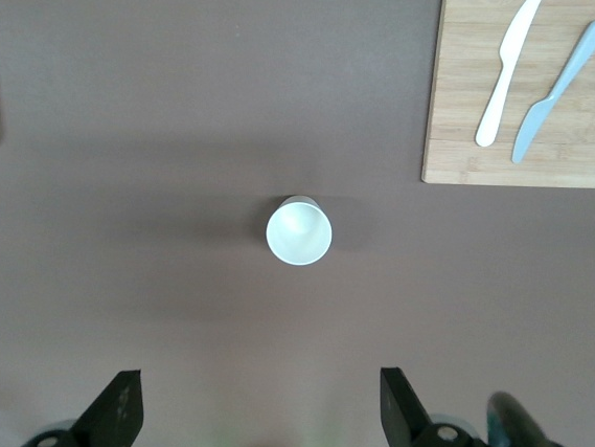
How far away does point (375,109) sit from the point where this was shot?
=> Roughly 50.6 cm.
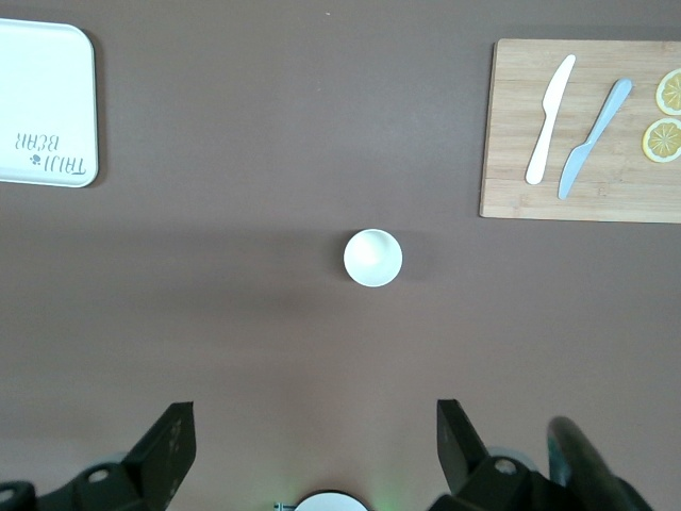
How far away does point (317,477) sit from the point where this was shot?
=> Roughly 69.4 cm.
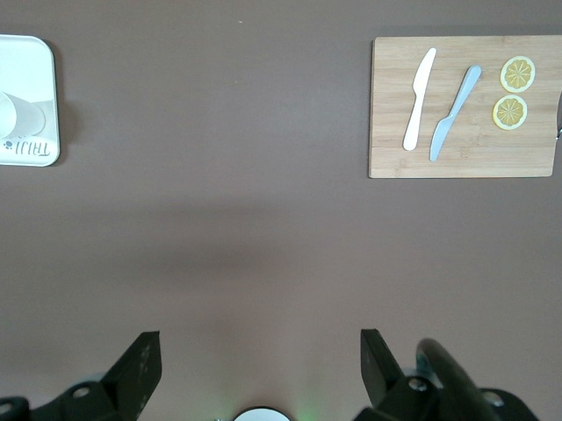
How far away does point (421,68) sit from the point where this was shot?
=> Roughly 57.9 cm.
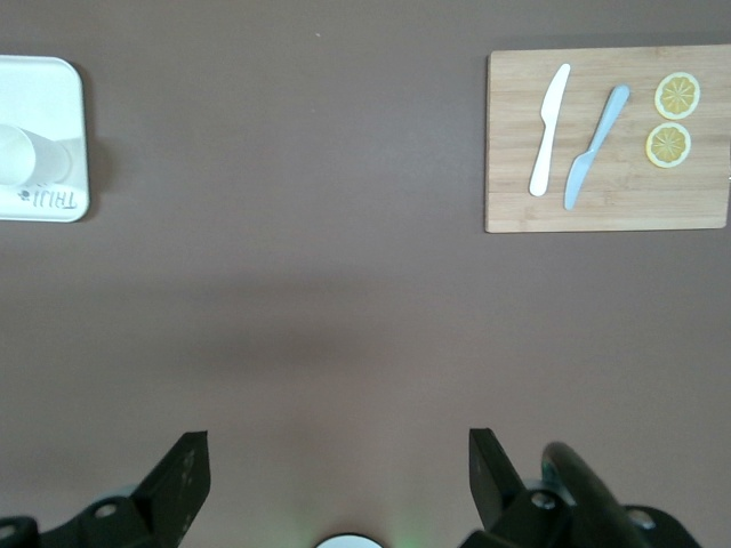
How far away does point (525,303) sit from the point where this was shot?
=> Roughly 63.8 cm.
